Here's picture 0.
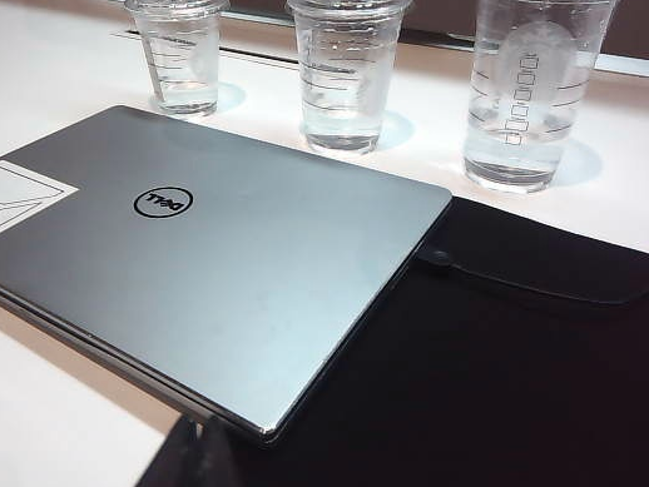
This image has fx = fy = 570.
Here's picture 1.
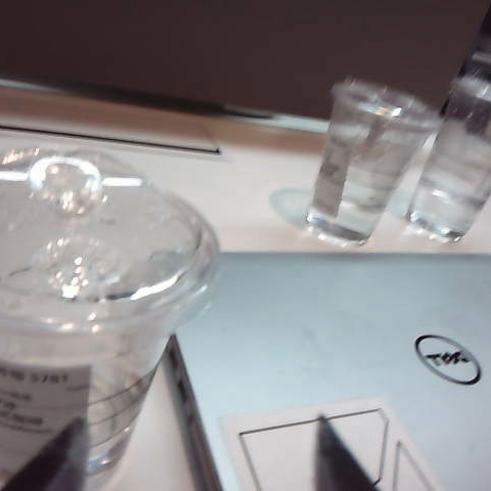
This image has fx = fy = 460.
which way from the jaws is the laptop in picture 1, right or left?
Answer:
right
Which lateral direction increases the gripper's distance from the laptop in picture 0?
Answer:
right
